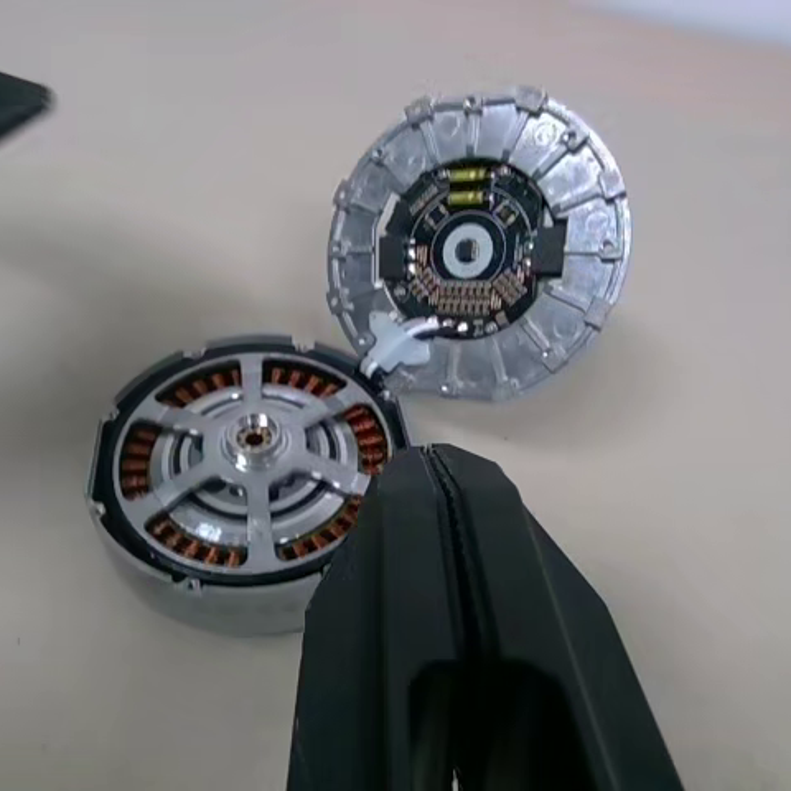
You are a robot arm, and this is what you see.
Edge to edge, how wide is the lid near (480, 243)? Give it in inches.
3.6

How far away does the lid near (480, 243) sit from the point where this was shot? Give it in inches.
7.8

